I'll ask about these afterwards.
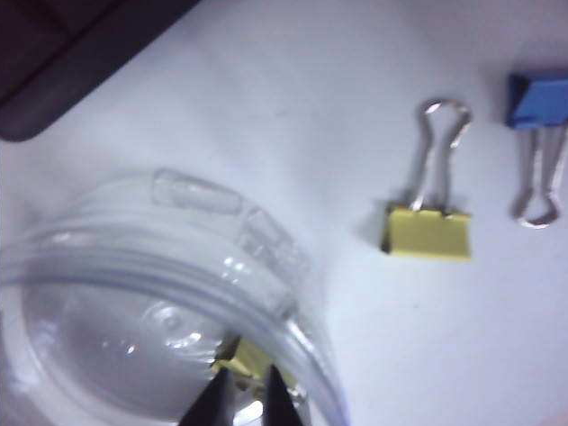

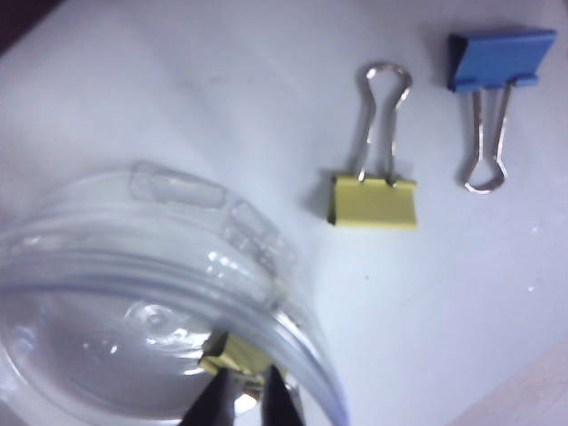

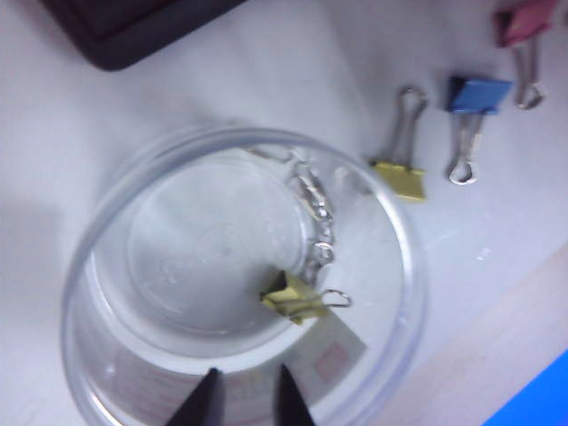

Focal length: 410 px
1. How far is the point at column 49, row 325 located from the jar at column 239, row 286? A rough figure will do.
3in.
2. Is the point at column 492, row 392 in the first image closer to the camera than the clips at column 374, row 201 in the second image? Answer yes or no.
No.
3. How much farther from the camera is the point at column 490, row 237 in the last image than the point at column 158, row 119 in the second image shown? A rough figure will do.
4in.
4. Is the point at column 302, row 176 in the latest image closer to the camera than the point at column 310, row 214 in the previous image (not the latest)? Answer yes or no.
No.
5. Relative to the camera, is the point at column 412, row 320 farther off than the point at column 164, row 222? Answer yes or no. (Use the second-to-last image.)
Yes.
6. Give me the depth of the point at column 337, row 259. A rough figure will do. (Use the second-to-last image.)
5in.
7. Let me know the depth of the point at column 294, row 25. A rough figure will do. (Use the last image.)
6in.
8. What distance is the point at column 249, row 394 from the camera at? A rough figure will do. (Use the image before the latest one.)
6in.
